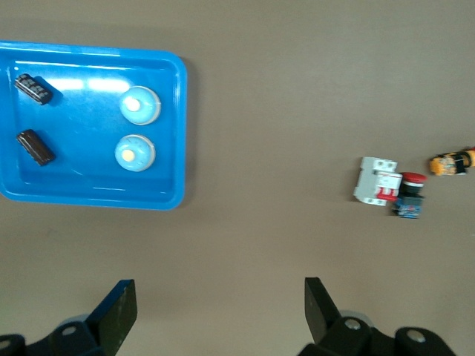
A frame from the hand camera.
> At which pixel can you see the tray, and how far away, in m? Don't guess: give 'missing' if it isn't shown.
[90, 186], 0.522 m
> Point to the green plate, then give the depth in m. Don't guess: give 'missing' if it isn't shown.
missing
